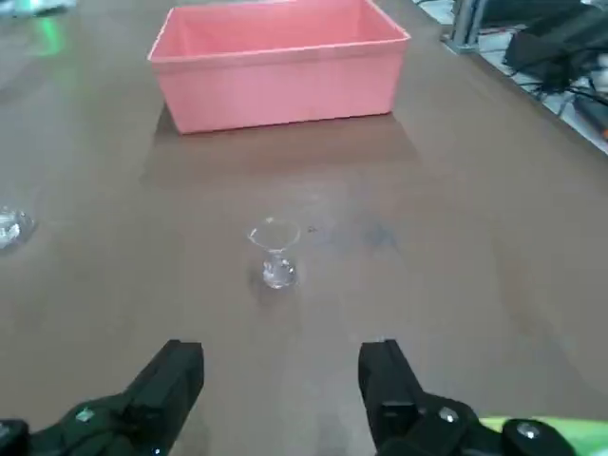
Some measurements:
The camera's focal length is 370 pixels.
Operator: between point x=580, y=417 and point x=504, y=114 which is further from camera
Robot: point x=504, y=114
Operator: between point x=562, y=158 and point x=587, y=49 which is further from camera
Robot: point x=587, y=49
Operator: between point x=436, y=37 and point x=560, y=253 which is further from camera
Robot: point x=436, y=37
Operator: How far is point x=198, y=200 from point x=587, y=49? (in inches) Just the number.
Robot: 24.5
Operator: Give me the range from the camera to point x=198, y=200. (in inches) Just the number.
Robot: 15.7
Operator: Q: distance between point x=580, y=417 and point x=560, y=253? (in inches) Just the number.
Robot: 5.9
